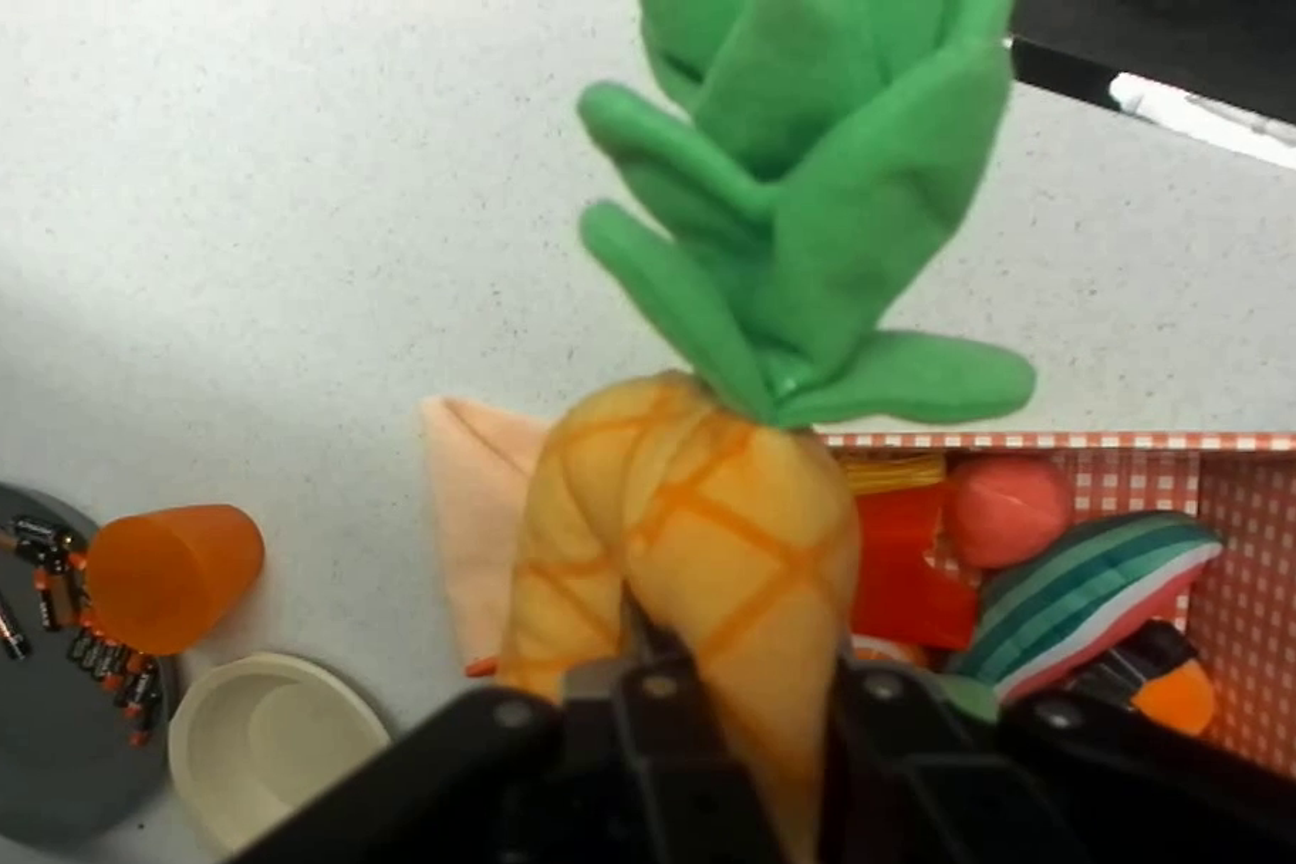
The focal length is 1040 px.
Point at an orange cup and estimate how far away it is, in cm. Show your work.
Pixel: (181, 556)
Endpoints: (88, 598), (262, 563)
Span in the image = √((262 − 88)² + (598 − 563)²) = 177 px
Real span ≈ 9.7 cm
Distance from the camera = focal length × real span ÷ span in the image = 1040 × 9.7 ÷ 177 = 57.0 cm
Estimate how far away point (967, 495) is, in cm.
44.0
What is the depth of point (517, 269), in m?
0.535
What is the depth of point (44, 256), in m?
0.622
